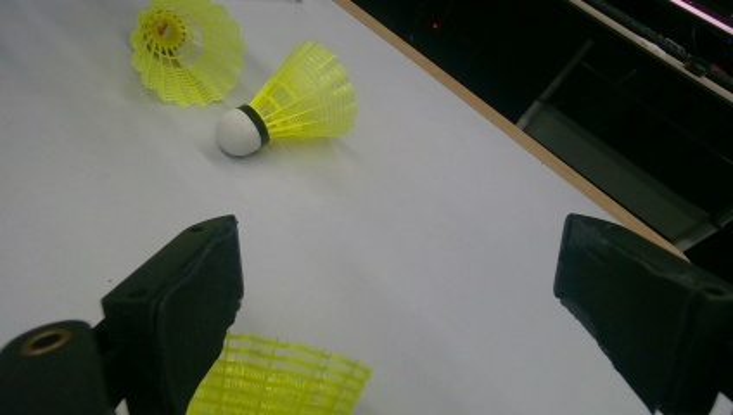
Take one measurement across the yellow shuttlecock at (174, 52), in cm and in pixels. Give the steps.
Real size ≈ 6.5 cm
Opposite edges: (133, 52), (242, 52)
Size in the image = 242 - 133 = 109 px
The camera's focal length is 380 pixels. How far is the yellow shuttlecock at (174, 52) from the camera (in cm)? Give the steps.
Depth = focal length * real size / size in the image = 380 * 6.5 / 109 = 22.7 cm
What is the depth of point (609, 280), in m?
0.077
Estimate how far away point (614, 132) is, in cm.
148.4
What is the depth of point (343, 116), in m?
0.239
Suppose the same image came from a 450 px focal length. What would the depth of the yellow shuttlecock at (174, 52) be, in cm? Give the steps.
Depth = focal length * real size / size in the image = 450 * 6.5 / 109 = 26.8 cm
